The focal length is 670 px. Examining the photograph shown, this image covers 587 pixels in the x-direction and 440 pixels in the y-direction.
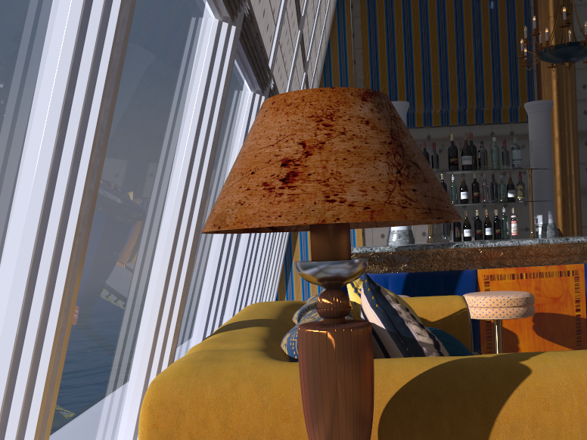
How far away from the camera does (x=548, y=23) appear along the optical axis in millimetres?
8931

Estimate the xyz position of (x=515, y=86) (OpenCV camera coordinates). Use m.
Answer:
(3.48, -2.09, 10.52)

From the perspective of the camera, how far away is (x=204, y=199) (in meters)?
3.24

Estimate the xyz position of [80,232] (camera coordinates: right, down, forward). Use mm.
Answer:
(-545, 33, 1739)

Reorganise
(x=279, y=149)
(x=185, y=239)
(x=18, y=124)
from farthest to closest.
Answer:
(x=18, y=124)
(x=185, y=239)
(x=279, y=149)

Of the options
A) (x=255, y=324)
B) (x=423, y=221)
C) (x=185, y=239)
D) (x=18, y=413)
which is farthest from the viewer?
(x=185, y=239)

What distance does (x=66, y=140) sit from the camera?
5.60 ft

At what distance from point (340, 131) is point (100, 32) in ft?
3.14

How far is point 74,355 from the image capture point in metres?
19.5

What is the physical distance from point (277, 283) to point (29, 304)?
8.96m

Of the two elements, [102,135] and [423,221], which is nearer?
[423,221]

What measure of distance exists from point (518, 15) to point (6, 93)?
1494 centimetres

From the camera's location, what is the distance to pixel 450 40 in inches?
417

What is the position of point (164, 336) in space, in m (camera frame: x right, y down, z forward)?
(-0.61, 0.55, 3.20)

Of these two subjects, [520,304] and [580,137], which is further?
[580,137]

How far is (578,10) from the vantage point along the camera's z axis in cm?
1067

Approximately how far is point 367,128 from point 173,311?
2344 mm

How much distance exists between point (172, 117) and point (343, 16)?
11.2 metres

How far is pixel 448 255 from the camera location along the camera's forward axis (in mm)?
3982

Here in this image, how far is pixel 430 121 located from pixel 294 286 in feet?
11.1

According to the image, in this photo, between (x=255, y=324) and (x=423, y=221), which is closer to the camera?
(x=423, y=221)

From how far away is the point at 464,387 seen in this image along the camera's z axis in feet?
4.24

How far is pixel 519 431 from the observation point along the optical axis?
1.24m
